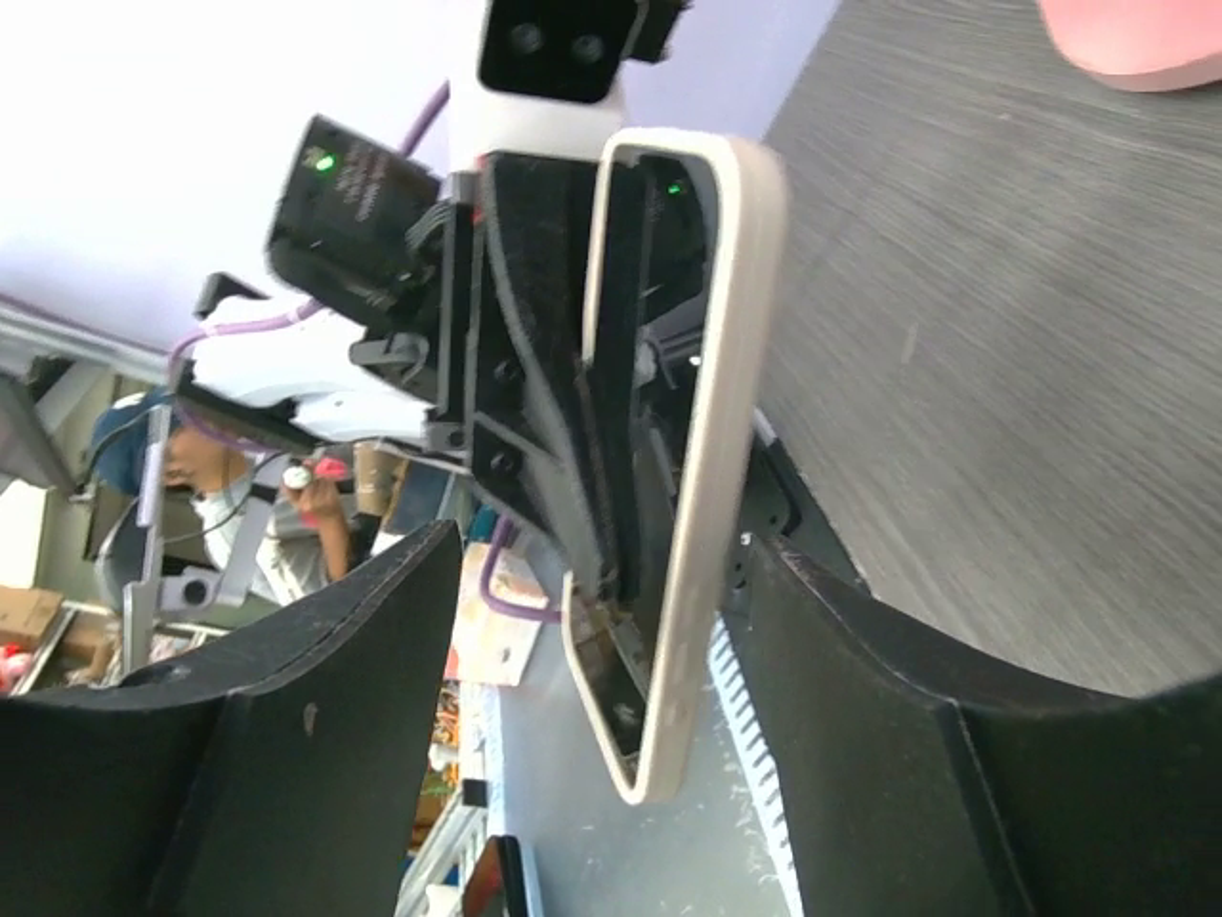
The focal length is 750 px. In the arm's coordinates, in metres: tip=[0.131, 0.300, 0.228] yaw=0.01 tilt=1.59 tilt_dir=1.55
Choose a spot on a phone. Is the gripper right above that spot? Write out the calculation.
Phone: pixel (736, 195)
Spot straight below the gripper: (1217, 743)
Gap right in the picture: about 0.065 m, ignoring height (the point only appears left of the landing spot because of the viewpoint)
Gap up in the picture: about 0.023 m
Picture right, in the arm's axes = (cos(yaw), sin(yaw)) = (cos(0.01), sin(0.01)) = (1.000, 0.010)
Picture up, in the arm's axes = (-sin(yaw), cos(yaw)) = (-0.010, 1.000)
Move = gap right * picture right + gap up * picture up = 0.065 * (1.000, 0.010) + 0.023 * (-0.010, 1.000) = (0.065, 0.024) m
Goal = tip + move = (0.131, 0.300) + (0.065, 0.024) = (0.196, 0.324) m
Distance to move = sqrt(0.065^2 + 0.024^2) = 0.069 m
Lined up (within 0.02 m)? 0.069 >= 0.02, so no
